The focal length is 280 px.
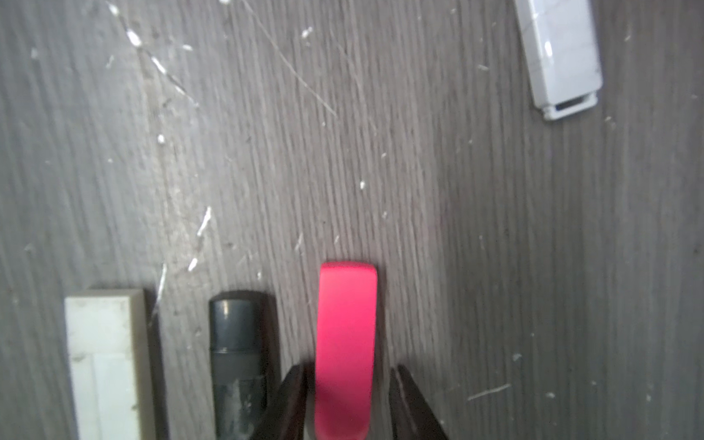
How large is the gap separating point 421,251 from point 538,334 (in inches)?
2.09

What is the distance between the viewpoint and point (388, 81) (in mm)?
87

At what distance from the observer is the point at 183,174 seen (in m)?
0.086

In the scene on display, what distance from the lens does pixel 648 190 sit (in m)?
0.099

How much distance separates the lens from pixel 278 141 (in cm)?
8.6

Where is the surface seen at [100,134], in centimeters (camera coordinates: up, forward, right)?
(2.3, 8.2, -7.3)

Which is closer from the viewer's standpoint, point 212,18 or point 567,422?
point 212,18

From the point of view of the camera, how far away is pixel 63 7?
0.078 m

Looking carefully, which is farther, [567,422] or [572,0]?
[567,422]

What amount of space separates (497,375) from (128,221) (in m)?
0.132

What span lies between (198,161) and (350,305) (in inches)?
2.37

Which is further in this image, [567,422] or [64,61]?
[567,422]

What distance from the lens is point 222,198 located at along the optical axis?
8.7cm

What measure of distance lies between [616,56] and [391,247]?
0.094m

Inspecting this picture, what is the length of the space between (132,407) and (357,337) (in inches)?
2.82

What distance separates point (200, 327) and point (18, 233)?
0.058 metres

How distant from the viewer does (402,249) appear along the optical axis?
0.094 meters

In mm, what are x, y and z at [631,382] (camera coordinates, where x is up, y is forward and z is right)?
(-58, 108, 106)

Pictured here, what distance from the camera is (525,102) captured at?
0.091 metres

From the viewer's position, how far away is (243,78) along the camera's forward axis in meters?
0.083

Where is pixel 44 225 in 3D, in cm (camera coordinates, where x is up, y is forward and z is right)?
(-0.2, 8.4, -9.1)
